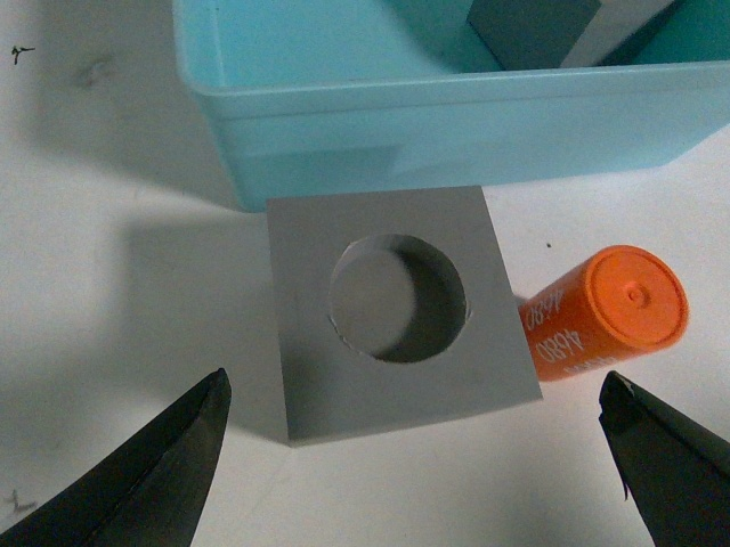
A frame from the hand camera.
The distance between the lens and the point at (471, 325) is 6.5 inches.
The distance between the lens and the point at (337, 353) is 6.1 inches.
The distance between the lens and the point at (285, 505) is 8.0 inches.
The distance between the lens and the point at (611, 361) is 7.6 inches.
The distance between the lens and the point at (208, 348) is 9.0 inches.
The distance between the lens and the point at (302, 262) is 6.5 inches.
